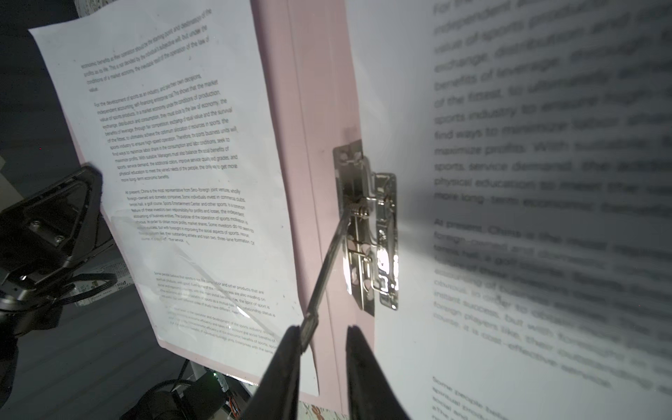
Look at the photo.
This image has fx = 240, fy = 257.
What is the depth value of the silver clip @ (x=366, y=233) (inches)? Maybe 4.7 in.
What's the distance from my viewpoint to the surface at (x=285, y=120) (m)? Roughly 0.132 m.
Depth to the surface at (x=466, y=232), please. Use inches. It's about 3.6 in away.
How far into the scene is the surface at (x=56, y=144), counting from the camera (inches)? Maybe 17.7 in.
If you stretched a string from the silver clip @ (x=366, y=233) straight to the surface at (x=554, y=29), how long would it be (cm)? About 9.1 cm, straight-line.
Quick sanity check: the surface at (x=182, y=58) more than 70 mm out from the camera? yes
